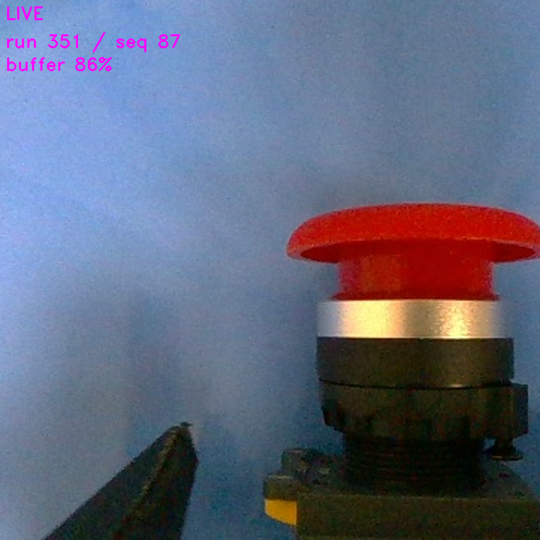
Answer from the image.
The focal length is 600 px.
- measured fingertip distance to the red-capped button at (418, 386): 2 cm.
